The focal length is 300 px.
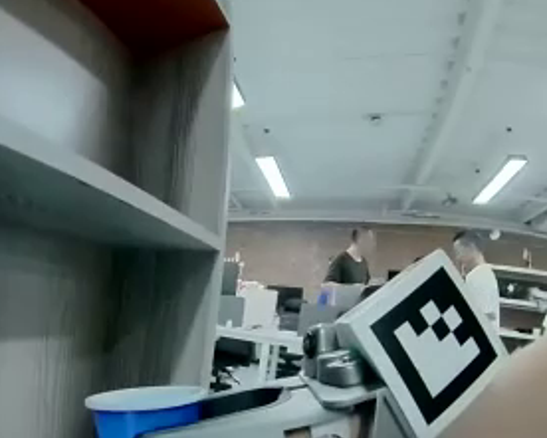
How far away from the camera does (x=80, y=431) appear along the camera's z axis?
8.67 inches

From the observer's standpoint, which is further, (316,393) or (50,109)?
(50,109)

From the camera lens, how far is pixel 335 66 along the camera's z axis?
2.666 meters

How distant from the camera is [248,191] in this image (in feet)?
15.627

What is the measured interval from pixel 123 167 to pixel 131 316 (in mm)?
178

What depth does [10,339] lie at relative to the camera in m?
0.163

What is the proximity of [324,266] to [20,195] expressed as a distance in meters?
4.815

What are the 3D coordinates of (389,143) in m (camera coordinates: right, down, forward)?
(1.323, -0.860, 3.715)

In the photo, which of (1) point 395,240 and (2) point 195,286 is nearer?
(2) point 195,286

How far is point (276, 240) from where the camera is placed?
4954mm

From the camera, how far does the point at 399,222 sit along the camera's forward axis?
4.896 m

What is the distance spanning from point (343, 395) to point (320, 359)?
0.036 m

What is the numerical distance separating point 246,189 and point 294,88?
6.718 ft

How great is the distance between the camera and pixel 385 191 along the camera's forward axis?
185.63 inches

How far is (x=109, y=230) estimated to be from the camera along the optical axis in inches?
8.71

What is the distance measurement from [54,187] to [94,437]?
30.7 centimetres

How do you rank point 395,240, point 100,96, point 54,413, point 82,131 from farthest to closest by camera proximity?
point 395,240 > point 100,96 > point 82,131 > point 54,413

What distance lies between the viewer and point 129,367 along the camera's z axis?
0.268m

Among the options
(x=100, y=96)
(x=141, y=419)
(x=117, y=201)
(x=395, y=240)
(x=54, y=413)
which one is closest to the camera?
(x=141, y=419)

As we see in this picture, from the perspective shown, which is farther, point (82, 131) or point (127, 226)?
point (82, 131)

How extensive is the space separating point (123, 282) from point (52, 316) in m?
0.096

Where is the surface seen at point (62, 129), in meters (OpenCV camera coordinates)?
(-0.189, -0.099, 0.245)

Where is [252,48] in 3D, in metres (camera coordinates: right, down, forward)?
(-0.079, -1.361, 2.457)
